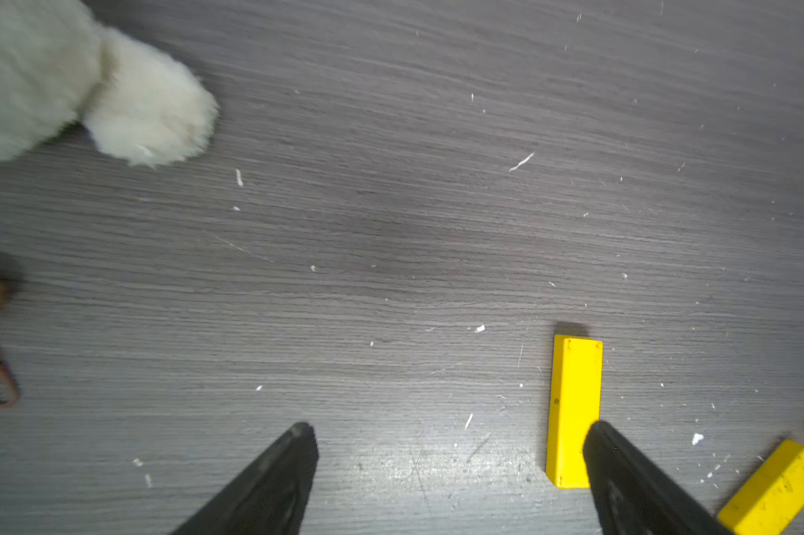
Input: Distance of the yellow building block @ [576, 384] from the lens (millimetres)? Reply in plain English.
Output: Seen from the camera, the yellow building block @ [576, 384] lies at a depth of 204 mm.
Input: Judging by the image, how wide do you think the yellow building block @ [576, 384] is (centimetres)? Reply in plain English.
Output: A grasp on the yellow building block @ [576, 384] requires a jaw opening of about 3.2 cm.
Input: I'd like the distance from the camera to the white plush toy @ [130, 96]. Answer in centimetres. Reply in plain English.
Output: The range from the camera to the white plush toy @ [130, 96] is 16.0 cm.
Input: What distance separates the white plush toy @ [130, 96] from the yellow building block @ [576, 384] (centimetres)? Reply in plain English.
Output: The actual distance between the white plush toy @ [130, 96] and the yellow building block @ [576, 384] is close to 29.9 cm.
